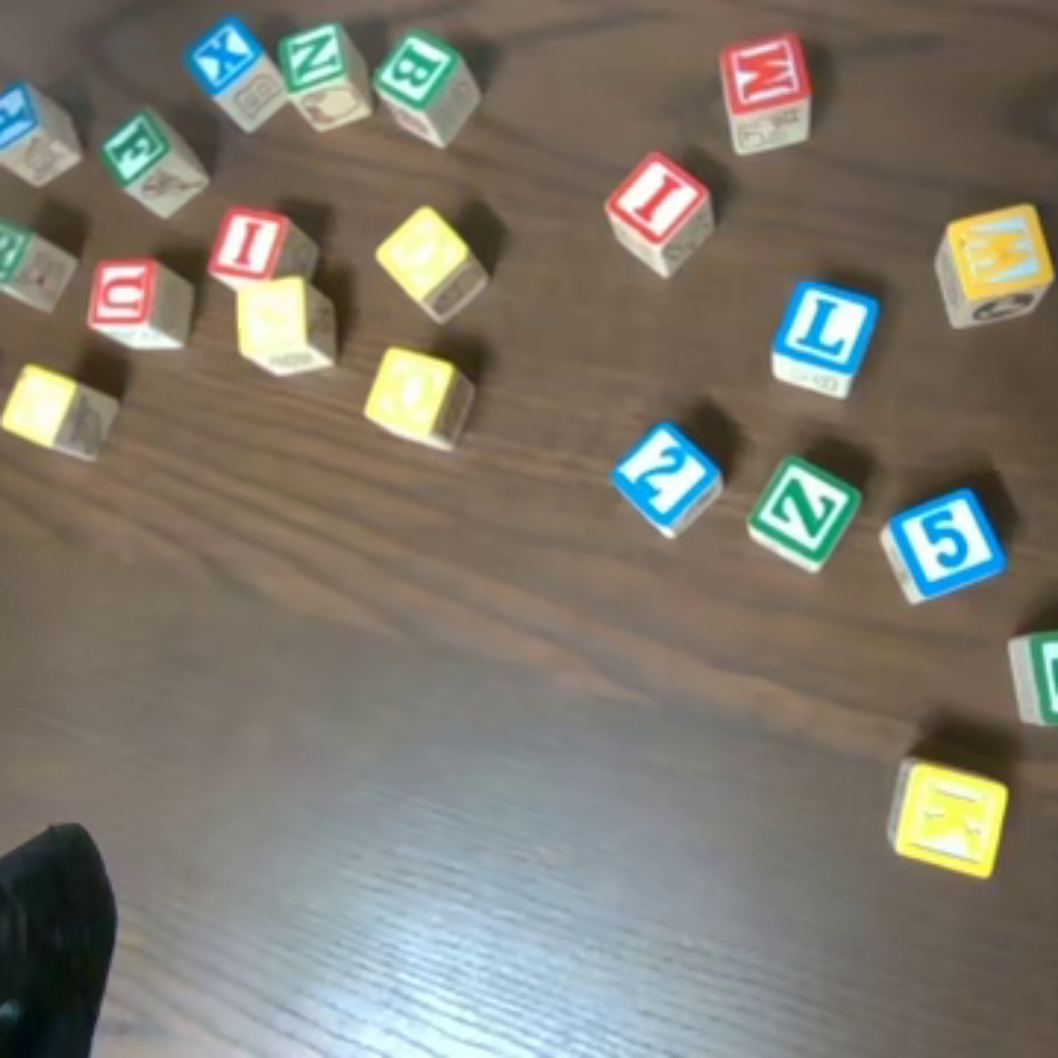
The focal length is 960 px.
The estimated width of the lone yellow cube is 3.3 cm.
